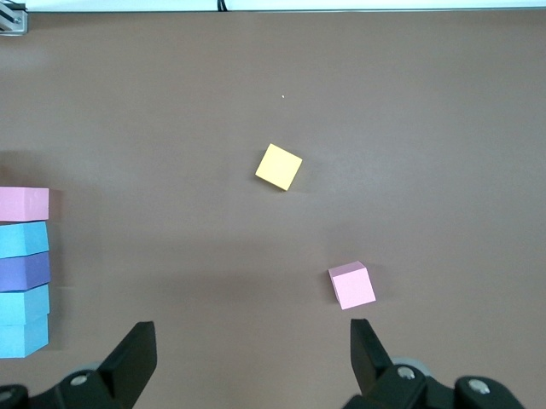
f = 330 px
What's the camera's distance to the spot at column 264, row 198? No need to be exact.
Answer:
630 mm.
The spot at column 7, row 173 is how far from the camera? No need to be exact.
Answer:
656 mm.
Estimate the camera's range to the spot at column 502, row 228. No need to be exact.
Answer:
608 mm.
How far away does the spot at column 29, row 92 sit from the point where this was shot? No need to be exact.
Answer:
648 mm.
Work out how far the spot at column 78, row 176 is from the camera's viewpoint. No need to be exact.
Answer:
648 mm.
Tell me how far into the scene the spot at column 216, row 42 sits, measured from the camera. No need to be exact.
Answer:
626 mm.
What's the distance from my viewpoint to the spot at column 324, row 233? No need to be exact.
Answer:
626 mm.
